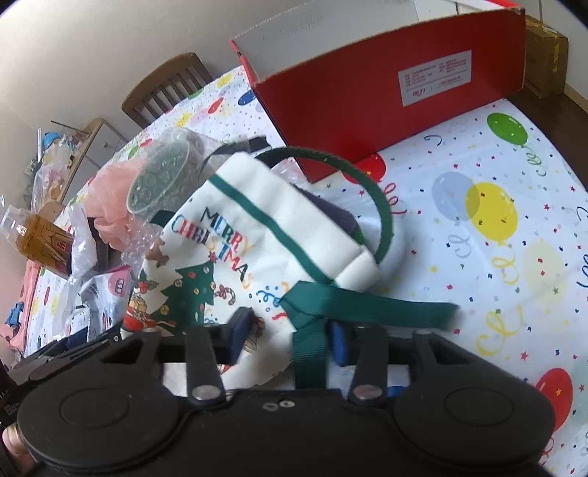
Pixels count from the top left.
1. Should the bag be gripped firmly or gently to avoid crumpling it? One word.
Gently
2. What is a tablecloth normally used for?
It is used to cover and protect a table.
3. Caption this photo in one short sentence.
A gripper reaches toward a Christmas gift bag on a cluttered table beside an open red box.
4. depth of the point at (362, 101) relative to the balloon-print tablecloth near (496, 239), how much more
2.5 cm
